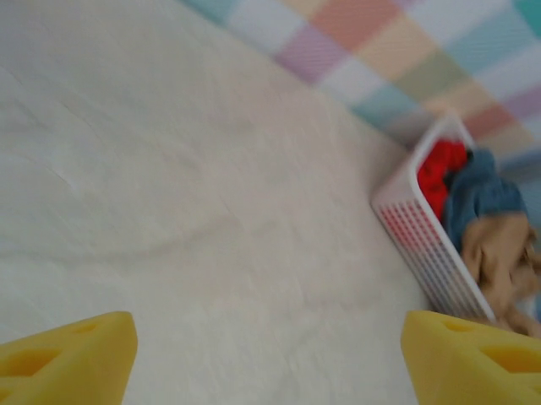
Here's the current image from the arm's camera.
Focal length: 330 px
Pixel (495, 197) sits 58.5 cm from the camera.
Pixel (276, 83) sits 49.2 cm from the camera.
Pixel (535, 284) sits 56.7 cm from the camera.
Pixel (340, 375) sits 41.3 cm from the camera.
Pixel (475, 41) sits 45.2 cm from the camera.
